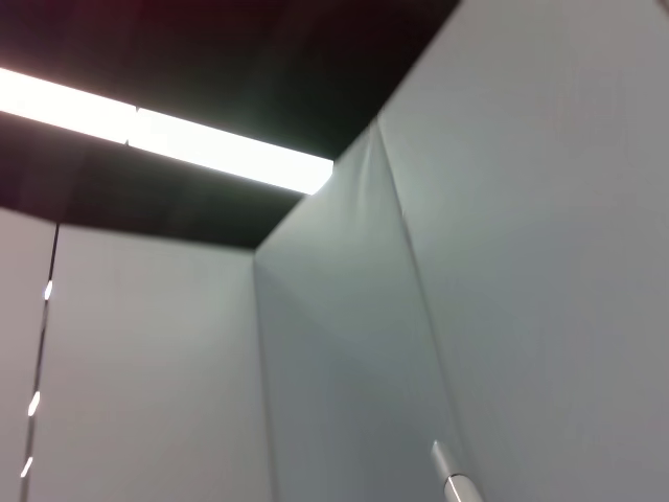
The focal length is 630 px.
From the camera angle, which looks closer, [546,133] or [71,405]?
[546,133]

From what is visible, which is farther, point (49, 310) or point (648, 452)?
point (49, 310)

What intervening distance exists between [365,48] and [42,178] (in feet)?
5.336

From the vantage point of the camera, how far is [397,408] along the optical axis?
2.583ft

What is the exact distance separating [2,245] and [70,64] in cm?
185.1

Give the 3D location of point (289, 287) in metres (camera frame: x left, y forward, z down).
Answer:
(0.093, 1.119, 0.061)

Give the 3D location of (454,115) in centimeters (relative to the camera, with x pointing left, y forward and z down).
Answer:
(-14.2, 79.9, -17.2)

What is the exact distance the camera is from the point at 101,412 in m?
0.971

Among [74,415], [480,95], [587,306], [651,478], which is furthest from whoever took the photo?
[74,415]

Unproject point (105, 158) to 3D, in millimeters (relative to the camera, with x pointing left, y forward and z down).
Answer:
(1097, 2957, -436)

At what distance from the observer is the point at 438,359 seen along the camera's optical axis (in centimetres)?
74.2

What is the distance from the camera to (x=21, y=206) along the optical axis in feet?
10.353

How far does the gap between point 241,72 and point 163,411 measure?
204.6cm

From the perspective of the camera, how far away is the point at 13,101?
229.2 centimetres

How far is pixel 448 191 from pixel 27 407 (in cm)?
67.6

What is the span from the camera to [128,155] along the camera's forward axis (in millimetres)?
2959

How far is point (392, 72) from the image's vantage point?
2863 mm

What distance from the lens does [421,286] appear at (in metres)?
0.799

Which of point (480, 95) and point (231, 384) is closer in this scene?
point (480, 95)

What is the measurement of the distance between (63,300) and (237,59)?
187.3cm

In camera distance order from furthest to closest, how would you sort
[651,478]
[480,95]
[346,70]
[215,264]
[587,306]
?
[346,70] → [215,264] → [480,95] → [587,306] → [651,478]

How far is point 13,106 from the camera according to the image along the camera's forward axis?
90.78 inches

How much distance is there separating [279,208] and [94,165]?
96.1cm
